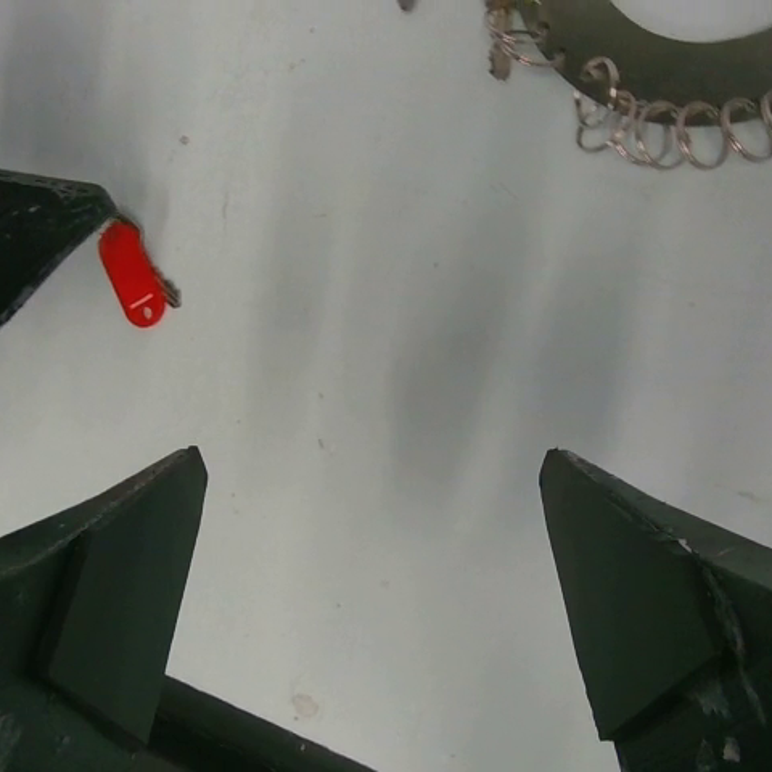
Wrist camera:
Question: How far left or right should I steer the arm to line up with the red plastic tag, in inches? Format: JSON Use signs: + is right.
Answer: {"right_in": -4.5}

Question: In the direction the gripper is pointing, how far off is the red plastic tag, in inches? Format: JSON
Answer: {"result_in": 5.7}

